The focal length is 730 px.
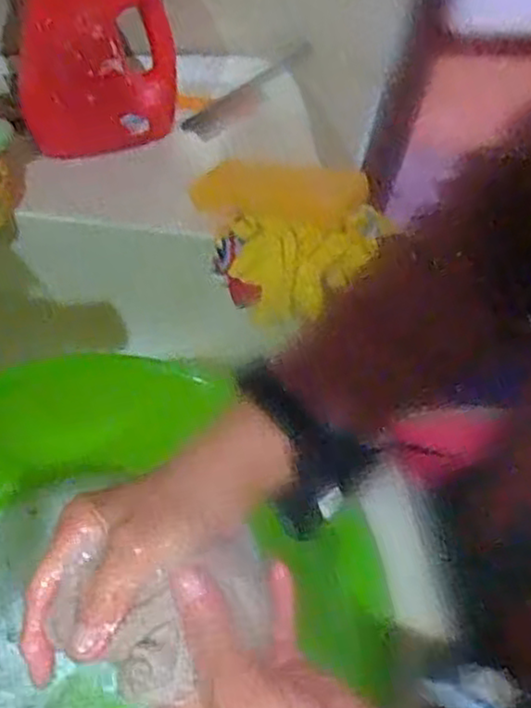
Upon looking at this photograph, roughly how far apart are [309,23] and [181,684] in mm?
653

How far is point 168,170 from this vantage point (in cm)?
73.5

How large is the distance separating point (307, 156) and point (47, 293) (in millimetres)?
332

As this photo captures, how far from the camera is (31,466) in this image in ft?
1.958

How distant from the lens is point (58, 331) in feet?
2.357

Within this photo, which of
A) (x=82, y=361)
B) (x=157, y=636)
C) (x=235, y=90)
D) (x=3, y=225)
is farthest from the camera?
(x=235, y=90)

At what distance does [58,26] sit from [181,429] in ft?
1.159

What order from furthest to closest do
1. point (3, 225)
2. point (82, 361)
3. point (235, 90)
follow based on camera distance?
point (235, 90) > point (3, 225) > point (82, 361)

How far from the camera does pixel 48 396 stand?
57.1 centimetres

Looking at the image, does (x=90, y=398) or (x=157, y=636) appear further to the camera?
(x=90, y=398)

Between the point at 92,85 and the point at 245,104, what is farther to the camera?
the point at 245,104

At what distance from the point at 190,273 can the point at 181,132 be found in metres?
0.151

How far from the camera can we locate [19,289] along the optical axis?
2.256 ft

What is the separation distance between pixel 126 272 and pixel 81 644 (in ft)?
1.302

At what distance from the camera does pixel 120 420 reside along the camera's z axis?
0.595 m

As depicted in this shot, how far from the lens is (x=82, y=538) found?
1.223 feet

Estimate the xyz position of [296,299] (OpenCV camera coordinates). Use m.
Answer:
(0.024, -0.043, 0.584)

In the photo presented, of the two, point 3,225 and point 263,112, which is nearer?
point 3,225

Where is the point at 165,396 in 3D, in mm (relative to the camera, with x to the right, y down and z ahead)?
(-82, 34, 591)

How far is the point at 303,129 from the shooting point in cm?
79.0

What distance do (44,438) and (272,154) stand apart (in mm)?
402

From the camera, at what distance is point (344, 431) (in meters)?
0.396

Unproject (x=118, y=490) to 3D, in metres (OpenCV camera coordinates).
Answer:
(-0.079, 0.073, 0.386)
